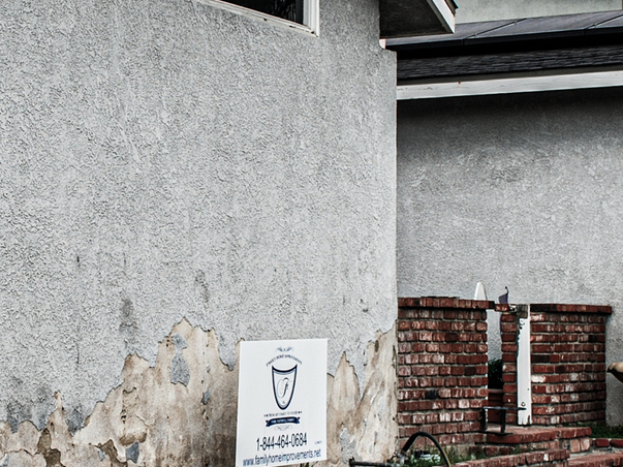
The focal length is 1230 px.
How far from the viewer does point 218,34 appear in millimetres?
7721

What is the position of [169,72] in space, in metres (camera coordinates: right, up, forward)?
(-0.83, 0.95, 7.25)

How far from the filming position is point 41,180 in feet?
20.5

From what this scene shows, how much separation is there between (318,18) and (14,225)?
349cm

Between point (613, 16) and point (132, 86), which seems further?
point (613, 16)

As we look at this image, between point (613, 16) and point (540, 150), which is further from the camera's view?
point (613, 16)

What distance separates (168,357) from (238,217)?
1134 millimetres

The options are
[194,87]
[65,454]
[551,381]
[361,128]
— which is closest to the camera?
[65,454]

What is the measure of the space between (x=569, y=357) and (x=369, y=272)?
3379mm

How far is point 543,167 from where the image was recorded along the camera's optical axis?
12.7 metres

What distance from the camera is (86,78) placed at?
6621 mm

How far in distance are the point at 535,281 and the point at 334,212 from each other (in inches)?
174

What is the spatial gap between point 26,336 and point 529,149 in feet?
25.2

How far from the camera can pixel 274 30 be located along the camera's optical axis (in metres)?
8.30

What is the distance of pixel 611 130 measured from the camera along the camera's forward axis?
1251 centimetres

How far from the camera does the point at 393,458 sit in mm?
9407

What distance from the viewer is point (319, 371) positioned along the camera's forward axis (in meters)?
7.99

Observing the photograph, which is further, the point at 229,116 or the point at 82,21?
the point at 229,116

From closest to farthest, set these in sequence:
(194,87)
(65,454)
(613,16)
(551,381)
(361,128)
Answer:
(65,454)
(194,87)
(361,128)
(551,381)
(613,16)

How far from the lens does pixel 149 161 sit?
23.1 feet

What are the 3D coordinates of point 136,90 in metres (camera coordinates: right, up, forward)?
(-0.99, 0.81, 6.97)

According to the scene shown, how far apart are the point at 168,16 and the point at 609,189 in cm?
644

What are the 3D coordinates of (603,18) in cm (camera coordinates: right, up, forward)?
(340, 253, 1530)
